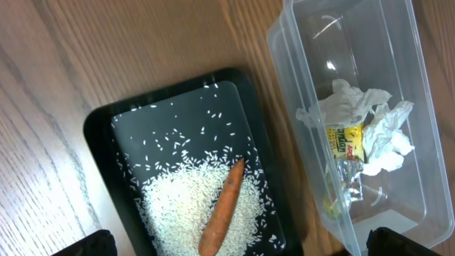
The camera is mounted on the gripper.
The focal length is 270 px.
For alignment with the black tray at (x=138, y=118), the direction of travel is left.
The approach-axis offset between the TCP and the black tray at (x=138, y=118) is 9 inches.
